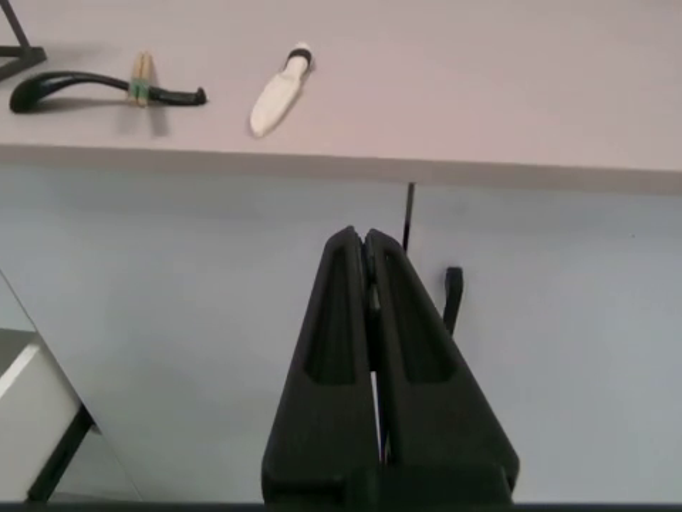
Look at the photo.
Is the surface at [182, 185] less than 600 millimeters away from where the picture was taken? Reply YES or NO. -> YES
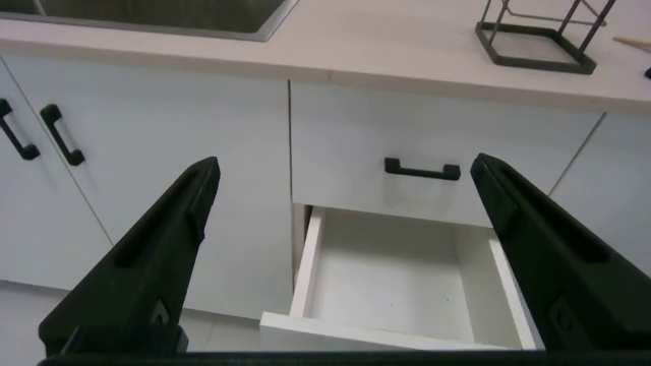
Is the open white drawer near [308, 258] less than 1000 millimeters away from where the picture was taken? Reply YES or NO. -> YES
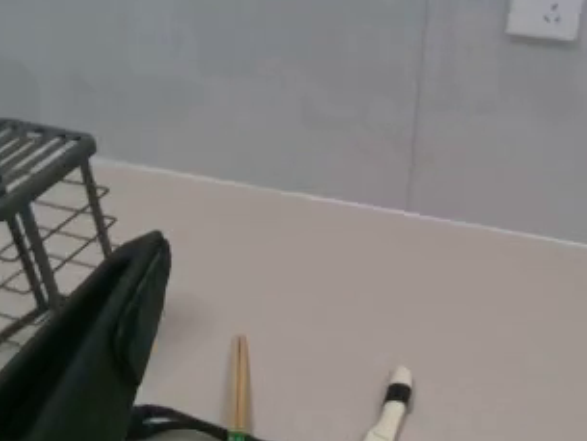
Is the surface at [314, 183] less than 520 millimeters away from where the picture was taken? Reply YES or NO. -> NO
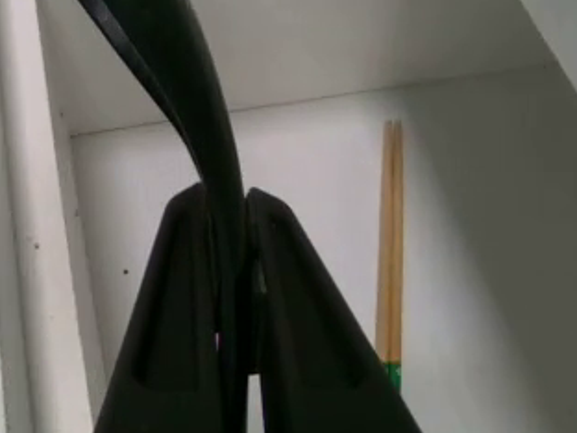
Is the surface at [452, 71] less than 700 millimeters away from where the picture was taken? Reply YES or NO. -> YES
